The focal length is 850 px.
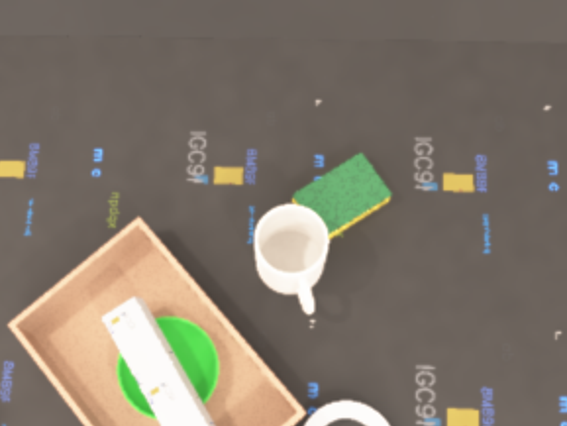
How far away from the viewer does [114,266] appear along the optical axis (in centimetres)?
106.9

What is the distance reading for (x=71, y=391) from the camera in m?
0.990

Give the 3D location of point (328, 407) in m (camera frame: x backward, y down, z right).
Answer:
(-1.004, 0.227, 0.052)

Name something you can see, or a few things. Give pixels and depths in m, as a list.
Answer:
- mug (291, 252): 1.074 m
- sponge (344, 195): 1.070 m

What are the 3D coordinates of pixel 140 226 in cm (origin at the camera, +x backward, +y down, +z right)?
(-101.1, 1.7, -17.2)

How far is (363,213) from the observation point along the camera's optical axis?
1067 mm

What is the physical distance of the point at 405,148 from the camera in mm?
1117

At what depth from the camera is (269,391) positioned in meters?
1.028

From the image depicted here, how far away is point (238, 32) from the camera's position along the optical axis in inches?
82.02

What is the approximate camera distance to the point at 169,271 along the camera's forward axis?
106.7 centimetres

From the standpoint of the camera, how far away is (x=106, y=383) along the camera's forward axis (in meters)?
1.028
